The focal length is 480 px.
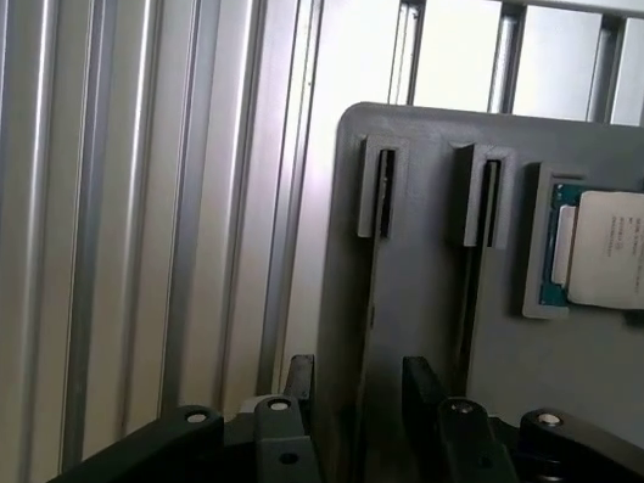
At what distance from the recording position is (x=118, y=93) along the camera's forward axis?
0.615 ft

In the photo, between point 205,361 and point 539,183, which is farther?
point 205,361

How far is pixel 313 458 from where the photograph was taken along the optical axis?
0.283ft

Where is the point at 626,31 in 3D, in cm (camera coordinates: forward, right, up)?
(18.6, 12.0, 8.3)

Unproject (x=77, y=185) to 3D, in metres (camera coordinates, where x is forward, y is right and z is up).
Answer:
(0.191, -0.098, 0.023)

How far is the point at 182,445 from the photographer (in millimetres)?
93

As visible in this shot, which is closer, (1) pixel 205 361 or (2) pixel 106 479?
(2) pixel 106 479

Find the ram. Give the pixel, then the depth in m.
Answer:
(369,326), 0.172 m

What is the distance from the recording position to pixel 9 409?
198 mm

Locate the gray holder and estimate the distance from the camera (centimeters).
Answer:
(589, 375), 19.0 centimeters

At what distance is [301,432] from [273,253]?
0.344 feet

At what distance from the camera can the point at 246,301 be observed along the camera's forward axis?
0.639 ft

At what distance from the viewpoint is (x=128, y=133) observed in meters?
0.189

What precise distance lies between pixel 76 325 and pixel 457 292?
0.156m

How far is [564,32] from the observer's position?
0.185 metres

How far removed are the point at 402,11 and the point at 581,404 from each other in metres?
0.172

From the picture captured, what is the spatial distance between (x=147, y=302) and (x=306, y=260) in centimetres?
6.7

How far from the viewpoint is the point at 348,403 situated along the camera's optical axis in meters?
0.194
